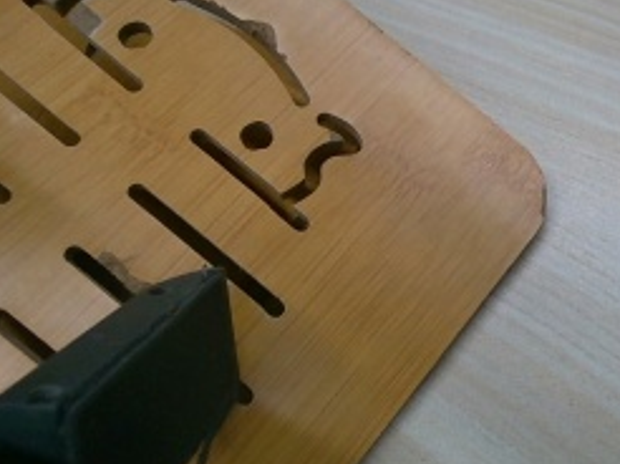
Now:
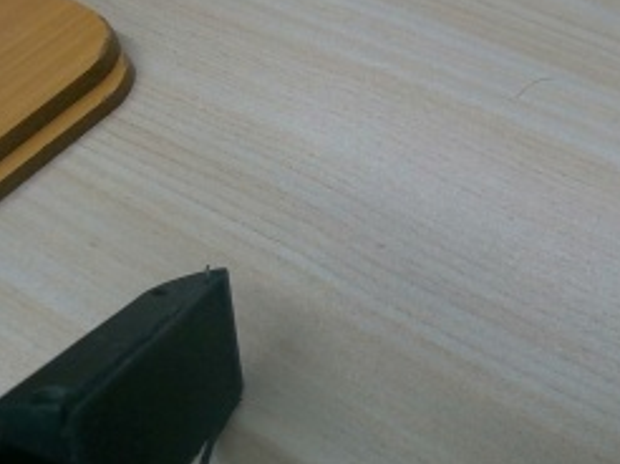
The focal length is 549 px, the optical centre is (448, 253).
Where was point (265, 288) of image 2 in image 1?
[517, 363]
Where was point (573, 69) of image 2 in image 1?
out of view
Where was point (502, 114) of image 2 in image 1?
out of view
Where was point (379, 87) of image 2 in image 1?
out of view
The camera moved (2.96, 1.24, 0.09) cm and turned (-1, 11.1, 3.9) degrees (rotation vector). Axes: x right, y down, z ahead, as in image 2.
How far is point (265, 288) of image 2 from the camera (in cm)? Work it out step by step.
Match in image 1: (517, 363)
Lens distortion: small
Without the rotation = (517, 363) rotated by (1, -11.1, -3.9) degrees = (417, 351)
Shift in x = 417 − 265 = 152 px
Pixels from centre = 417 − 448 = -31 px
Depth = (focal length × move right − pixels from centre × move ahead) / shift = (549 × 2.96 − (-31) × 0.09) / 152 = (1625.04 − (-2.79)) / 152 = 1627.83 / 152 = 10.7 cm
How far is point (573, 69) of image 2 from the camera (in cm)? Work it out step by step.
Match in image 1: out of view, so can't triangulate
Estimated depth ≈ 13.3 cm
